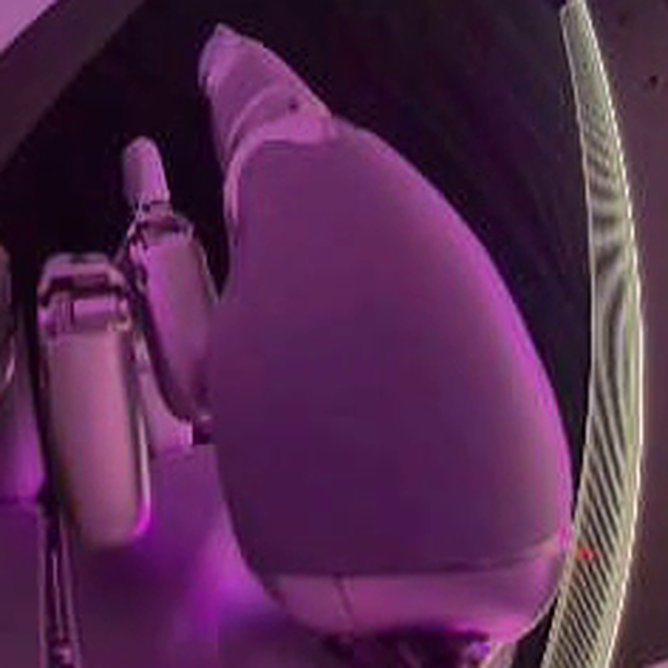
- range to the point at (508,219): 1.20 meters
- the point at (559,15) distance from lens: 2.00 meters
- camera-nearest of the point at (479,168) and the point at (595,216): the point at (479,168)
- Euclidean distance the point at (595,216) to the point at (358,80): 1.25 meters
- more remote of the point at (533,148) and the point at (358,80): the point at (533,148)
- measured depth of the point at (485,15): 1.43 meters
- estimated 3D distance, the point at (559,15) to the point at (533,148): 1.46 meters
